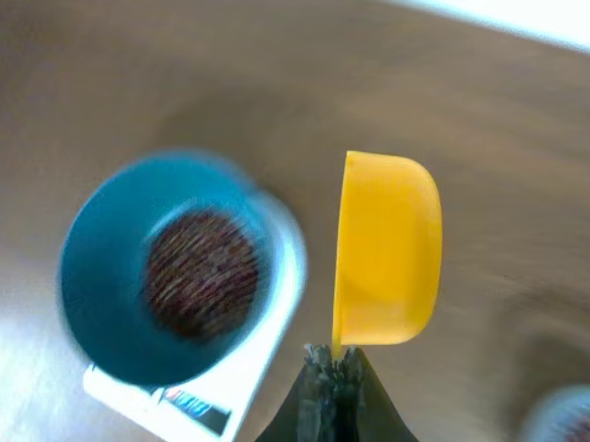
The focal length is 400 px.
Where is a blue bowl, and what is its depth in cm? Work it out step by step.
Location: (176, 183)
Opposite edges: (131, 166), (198, 374)
Apparent span = √((198 − 131)² + (374 − 166)²) = 219 px
True span ≈ 16.6 cm
Distance = focal length × true span ÷ apparent span = 400 × 16.6 ÷ 219 = 30.3 cm
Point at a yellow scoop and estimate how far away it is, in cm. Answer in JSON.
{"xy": [389, 255], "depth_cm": 9.5}
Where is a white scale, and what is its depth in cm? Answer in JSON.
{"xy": [192, 411], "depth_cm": 33.8}
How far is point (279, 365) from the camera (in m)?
0.35
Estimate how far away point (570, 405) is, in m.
0.25
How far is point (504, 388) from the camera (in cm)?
32.0
